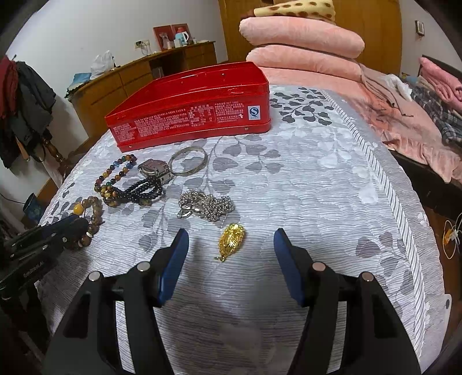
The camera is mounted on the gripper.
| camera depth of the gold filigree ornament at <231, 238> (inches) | 4.9 |
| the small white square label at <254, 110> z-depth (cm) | 20.2 |
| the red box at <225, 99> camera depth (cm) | 19.2 |
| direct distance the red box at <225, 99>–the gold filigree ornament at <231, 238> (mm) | 157 |
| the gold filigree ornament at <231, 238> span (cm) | 3.0 |
